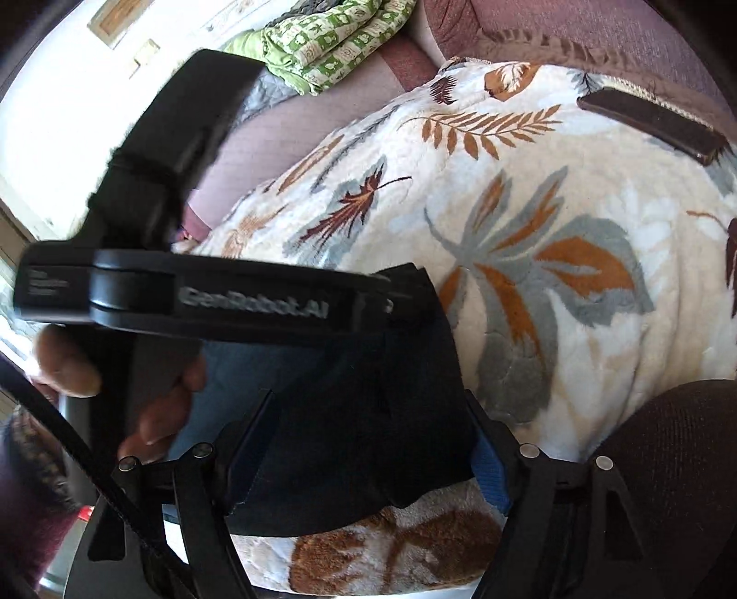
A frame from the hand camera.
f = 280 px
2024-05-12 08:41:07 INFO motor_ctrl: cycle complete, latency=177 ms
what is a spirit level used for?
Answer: it's used to check whether a surface is perfectly horizontal or vertical.
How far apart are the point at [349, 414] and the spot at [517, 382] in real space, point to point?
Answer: They're about 8.1 centimeters apart.
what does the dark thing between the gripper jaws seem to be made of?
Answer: it looks like it's made of soft fabric.
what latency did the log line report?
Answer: it reported a latency of 177 ms.
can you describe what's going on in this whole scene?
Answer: a hand is holding a black gripper device over a piece of dark fabric on a couch covered with a leaf-patterned blanket. another set of gripper jaws shows at the bottom of the view. there's also a dark phone-like object lying on the blanket and some folded green and white cloth in the back.
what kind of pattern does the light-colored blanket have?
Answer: it has a leaf pattern in orange, brown, grey and dark red.
